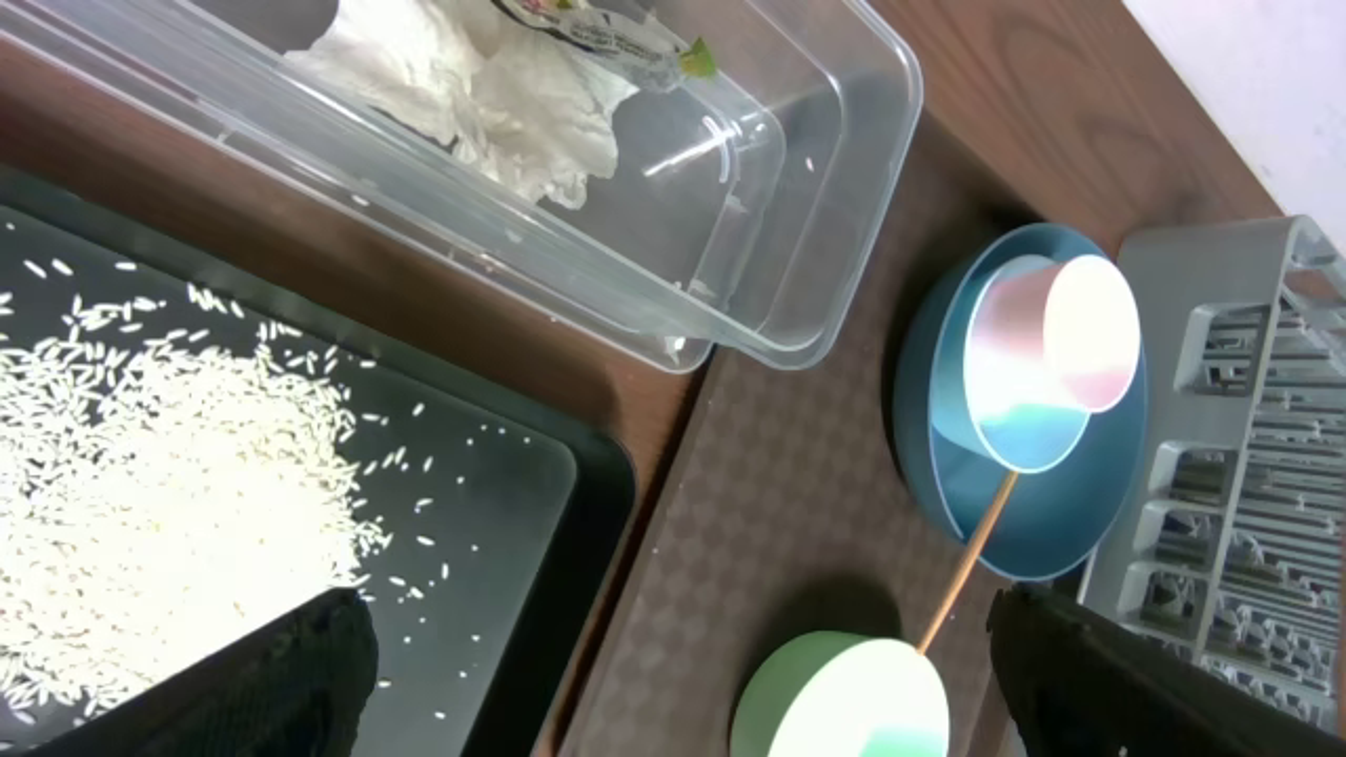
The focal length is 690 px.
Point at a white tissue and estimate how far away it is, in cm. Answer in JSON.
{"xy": [493, 87], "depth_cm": 24.0}
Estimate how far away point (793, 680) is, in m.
0.33
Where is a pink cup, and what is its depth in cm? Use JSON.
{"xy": [1054, 339], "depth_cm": 31.9}
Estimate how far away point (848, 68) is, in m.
0.26
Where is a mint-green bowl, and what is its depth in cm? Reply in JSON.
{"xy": [844, 694], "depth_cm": 37.3}
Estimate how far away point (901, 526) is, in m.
0.40
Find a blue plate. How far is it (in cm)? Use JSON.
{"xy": [1058, 516], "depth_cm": 42.6}
